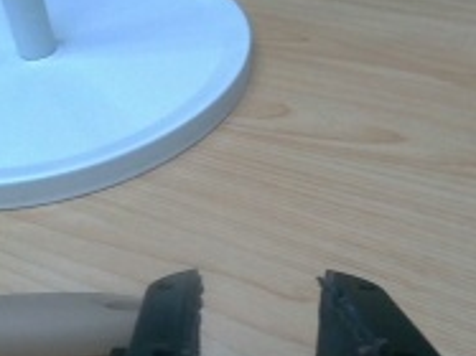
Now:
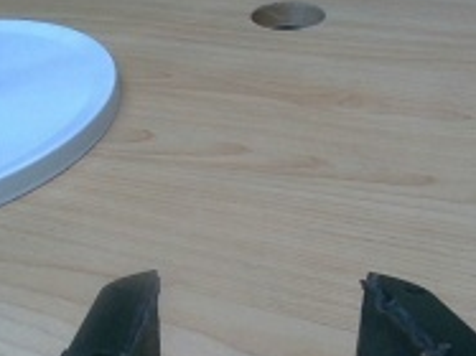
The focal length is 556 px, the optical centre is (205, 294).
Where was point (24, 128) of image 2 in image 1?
[149, 94]
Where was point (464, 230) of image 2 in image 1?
out of view
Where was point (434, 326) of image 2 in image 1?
on the gripper
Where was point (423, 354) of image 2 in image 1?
on the gripper
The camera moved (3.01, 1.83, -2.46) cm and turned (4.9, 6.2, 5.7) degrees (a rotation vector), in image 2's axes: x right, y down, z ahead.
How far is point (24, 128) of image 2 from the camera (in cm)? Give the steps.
Same point in image 1: (149, 94)
Lens distortion: small
Without the rotation = (149, 94) rotated by (-4.9, -6.2, -5.7) degrees = (72, 152)
Disparity in x = 72 − 24 = 48 px
Pixels from centre = 72 − 205 = -133 px
Depth = (focal length × move right − pixels from centre × move ahead) / disparity = (556 × 3.01 − (-133) × (-2.46)) / 48 = (1673.56 − 327.18) / 48 = 1346.38 / 48 = 28.0 cm
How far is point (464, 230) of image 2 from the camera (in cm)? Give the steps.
Same point in image 1: out of view, so can't triangulate
Estimated depth ≈ 21.8 cm
